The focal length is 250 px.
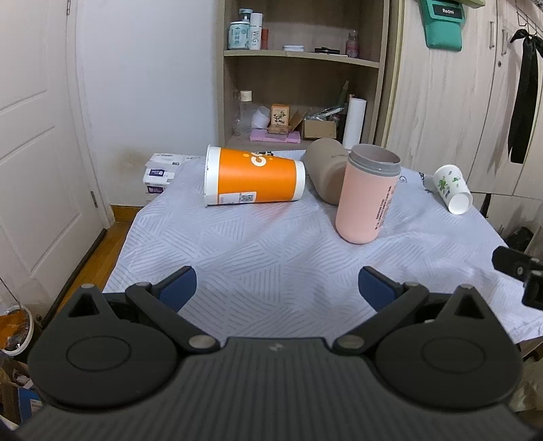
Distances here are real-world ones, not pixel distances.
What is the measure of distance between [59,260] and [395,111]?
1.551 meters

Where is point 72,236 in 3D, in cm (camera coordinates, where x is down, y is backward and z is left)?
(14.4, -101.3, 107.0)

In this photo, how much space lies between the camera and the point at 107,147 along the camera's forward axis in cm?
113.5

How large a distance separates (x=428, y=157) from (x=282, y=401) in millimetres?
847

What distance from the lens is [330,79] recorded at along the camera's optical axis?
888 mm

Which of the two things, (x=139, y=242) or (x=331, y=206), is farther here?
(x=331, y=206)

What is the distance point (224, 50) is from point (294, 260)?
637mm

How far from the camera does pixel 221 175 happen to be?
0.314 meters

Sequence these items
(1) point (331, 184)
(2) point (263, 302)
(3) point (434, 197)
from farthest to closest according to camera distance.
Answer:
(3) point (434, 197) → (1) point (331, 184) → (2) point (263, 302)

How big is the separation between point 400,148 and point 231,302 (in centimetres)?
68.9

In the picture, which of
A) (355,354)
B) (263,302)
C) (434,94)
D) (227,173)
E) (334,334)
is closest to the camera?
(355,354)

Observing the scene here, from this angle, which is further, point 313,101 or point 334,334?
point 313,101

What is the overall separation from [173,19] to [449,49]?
106.2 cm

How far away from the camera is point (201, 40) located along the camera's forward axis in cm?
87.4

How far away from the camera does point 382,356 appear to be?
5.1cm

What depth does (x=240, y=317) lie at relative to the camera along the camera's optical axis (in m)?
0.209

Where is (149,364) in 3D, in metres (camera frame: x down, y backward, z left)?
(0.037, -0.047, 0.030)

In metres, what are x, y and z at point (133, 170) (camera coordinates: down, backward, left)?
(-0.216, -1.225, 0.772)

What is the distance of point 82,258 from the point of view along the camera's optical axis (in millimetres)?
1101

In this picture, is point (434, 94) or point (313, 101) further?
point (313, 101)

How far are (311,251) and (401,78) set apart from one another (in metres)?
0.595

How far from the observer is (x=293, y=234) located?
0.308 meters

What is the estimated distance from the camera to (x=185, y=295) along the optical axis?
121mm
